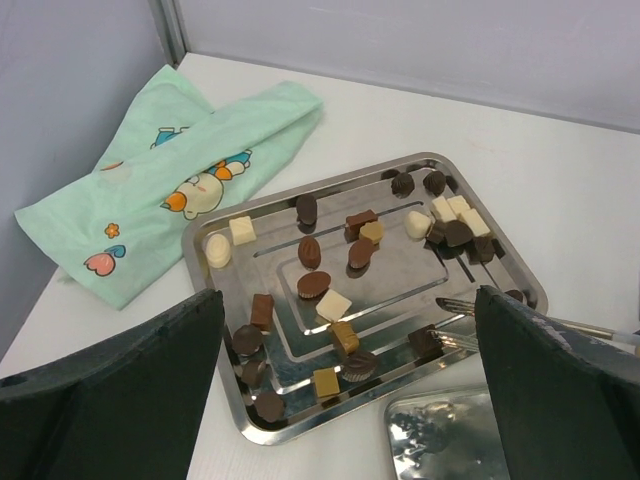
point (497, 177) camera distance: 55.8 cm
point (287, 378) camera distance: 41.2 cm
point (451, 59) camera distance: 61.5 cm
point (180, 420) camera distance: 11.3 cm
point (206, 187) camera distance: 49.3 cm
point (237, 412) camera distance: 38.7 cm
